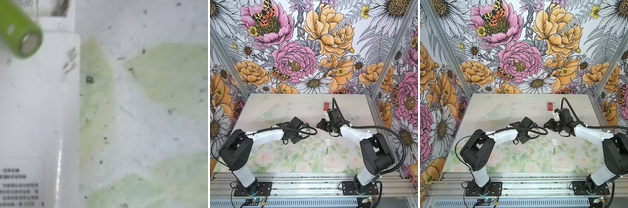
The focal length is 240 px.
**Question:** Estimate the distance from the camera to the light green battery at x=2, y=11. Tell me briefly.
**Answer:** It's 7.5 cm away.

**Question:** Estimate the distance from the camera to the surface at x=109, y=153. Tell me briefly.
**Answer:** It's 11.4 cm away.

**Question:** Estimate the distance from the camera to the white remote control at x=2, y=111. Tell me briefly.
**Answer:** It's 7.7 cm away.

**Question:** Estimate the distance from the camera to the surface at x=173, y=154. Tell me briefly.
**Answer:** It's 11.8 cm away.

**Question:** Estimate the distance from the camera to the surface at x=153, y=82. Tell me briefly.
**Answer:** It's 11.5 cm away.

**Question:** Estimate the distance from the camera to the surface at x=132, y=175. Tell me briefly.
**Answer:** It's 11.6 cm away.

